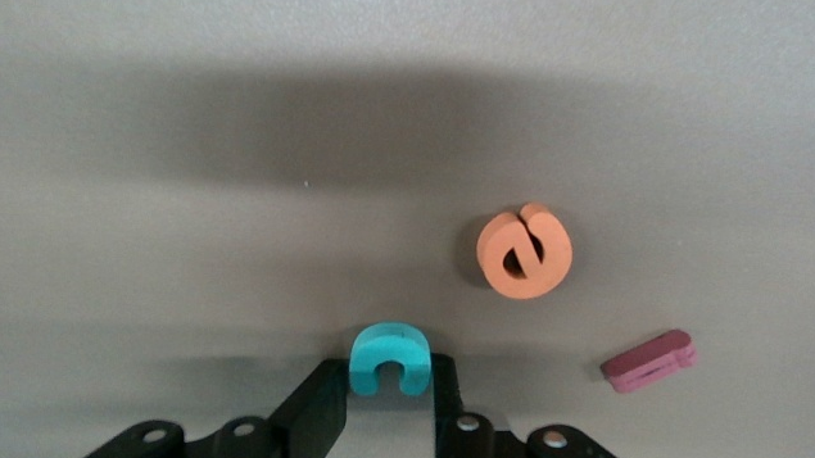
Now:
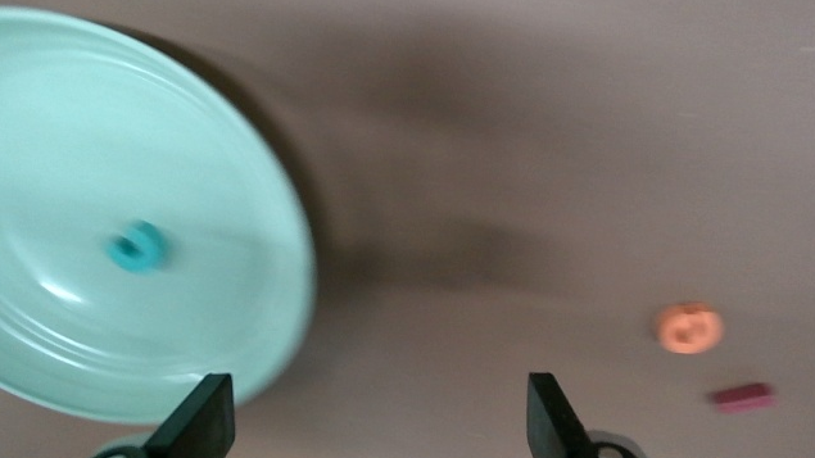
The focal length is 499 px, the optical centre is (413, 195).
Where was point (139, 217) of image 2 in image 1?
out of view
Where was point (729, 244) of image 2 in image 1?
[559, 83]
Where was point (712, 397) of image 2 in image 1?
[609, 367]
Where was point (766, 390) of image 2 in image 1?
[685, 339]
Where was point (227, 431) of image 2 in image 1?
on the gripper
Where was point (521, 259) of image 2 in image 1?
[207, 167]
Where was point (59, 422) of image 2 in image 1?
out of view
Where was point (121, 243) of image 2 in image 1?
out of view
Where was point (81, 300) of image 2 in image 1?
out of view
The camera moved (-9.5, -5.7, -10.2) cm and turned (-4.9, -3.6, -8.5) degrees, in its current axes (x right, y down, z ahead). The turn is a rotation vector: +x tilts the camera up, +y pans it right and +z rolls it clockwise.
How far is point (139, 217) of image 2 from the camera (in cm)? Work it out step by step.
In image 1: out of view, so can't triangulate
Depth ≈ 22.8 cm
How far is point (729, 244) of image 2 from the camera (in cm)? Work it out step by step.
In image 1: (559, 83)
Lens distortion: small
With the camera's turn undone = (559, 83) rotated by (4.9, 3.6, 8.5) degrees = (616, 61)
Parallax in y = 61 - 244 = -183 px
Pixels from centre = 61 - 195 = -134 px
Depth = (focal length · move down - pixels from centre · move ahead) / parallax = (499 · (-5.7) - (-134) · (-10.2)) / (-183) = (-2844.3 - 1366.8) / (-183) = -4211.1 / (-183) = 23.0 cm
